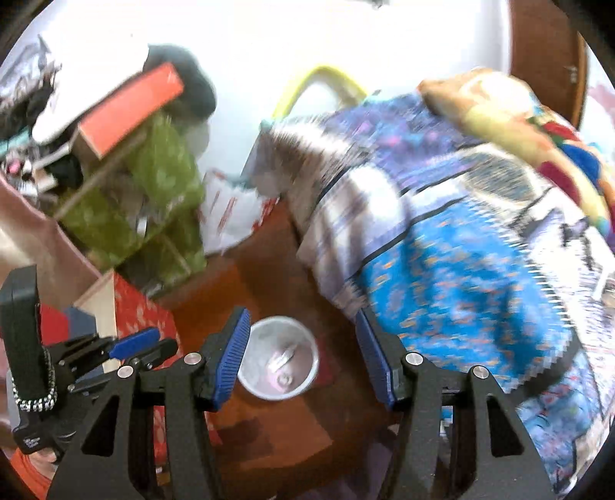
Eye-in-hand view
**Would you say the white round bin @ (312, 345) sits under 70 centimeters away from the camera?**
Yes.

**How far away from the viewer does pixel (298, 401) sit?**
Approximately 55.5 centimeters.

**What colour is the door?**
The door is brown.

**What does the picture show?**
A gripper with blue-lined fingers is in a cluttered bedroom, with a bed covered in patterned fabrics on the right and a round white container on the brown floor.

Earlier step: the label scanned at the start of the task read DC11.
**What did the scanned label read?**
DC11

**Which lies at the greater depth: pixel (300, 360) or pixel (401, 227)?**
Pixel (300, 360).

